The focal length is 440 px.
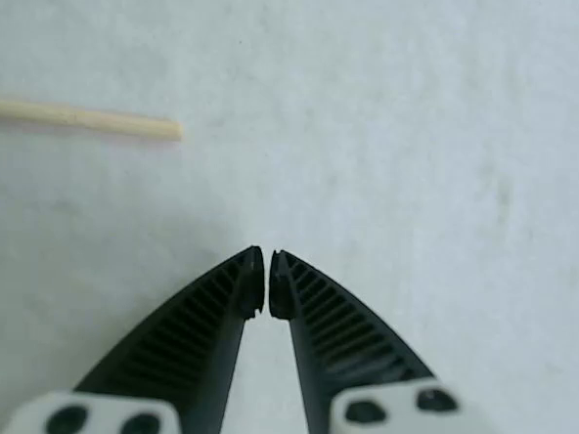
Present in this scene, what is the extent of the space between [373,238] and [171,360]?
0.135 metres

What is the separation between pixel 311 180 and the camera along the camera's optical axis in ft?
0.641

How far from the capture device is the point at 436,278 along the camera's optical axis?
225 millimetres

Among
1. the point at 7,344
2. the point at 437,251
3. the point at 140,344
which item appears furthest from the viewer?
the point at 437,251

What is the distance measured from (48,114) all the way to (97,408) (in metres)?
0.119

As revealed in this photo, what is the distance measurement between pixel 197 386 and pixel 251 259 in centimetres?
4.9

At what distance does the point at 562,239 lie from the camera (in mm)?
255

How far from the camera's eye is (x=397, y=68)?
0.674 feet

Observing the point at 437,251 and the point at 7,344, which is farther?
the point at 437,251

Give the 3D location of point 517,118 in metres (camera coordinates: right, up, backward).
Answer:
(0.122, 0.053, -0.239)

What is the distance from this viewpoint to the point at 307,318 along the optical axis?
0.103 metres

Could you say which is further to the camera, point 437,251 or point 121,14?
point 437,251

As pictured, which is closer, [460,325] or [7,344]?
[7,344]

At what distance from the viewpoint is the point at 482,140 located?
0.232 meters

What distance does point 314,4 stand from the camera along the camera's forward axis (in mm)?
189

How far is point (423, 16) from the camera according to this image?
0.679 feet

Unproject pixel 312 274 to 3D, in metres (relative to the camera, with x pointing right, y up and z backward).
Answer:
(0.006, -0.016, -0.122)

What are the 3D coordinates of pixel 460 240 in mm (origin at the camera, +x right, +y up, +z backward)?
(87, -12, -229)

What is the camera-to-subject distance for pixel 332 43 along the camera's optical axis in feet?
0.632

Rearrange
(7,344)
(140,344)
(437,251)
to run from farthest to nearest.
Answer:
(437,251)
(7,344)
(140,344)

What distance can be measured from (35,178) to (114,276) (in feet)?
0.148

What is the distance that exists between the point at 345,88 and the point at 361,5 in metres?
0.037

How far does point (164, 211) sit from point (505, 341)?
195 mm
